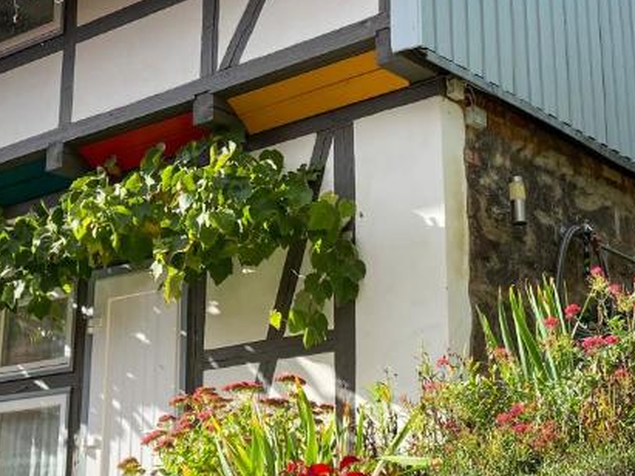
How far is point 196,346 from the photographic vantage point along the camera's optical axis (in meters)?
8.02

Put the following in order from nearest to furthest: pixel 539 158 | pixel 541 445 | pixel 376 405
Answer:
pixel 541 445
pixel 376 405
pixel 539 158

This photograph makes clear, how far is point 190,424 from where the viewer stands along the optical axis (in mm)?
7120

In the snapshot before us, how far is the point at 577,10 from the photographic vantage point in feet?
29.0

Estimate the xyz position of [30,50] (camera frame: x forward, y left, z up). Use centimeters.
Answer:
(898, 199, 130)

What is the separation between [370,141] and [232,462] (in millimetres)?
2176

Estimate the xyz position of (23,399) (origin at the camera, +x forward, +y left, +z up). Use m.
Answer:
(8.94, 1.99, -1.09)

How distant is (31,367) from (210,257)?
2.32 m

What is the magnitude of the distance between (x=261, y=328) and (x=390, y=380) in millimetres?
983

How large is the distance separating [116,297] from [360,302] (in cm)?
203

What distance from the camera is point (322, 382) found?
7346mm

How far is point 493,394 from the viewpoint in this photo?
6.32m

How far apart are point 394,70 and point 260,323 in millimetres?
1692

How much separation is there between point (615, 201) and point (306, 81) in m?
2.63

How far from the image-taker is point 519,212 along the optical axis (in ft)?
25.1

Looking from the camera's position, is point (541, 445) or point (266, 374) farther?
point (266, 374)

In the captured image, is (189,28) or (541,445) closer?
(541,445)

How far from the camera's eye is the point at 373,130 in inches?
295

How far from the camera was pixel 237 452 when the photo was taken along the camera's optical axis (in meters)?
6.08

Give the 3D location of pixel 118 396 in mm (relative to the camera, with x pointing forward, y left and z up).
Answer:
(8401, 1264, -999)

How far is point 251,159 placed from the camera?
7.36 metres

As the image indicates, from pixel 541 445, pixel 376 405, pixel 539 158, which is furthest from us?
pixel 539 158

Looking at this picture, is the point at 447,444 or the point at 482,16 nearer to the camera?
the point at 447,444
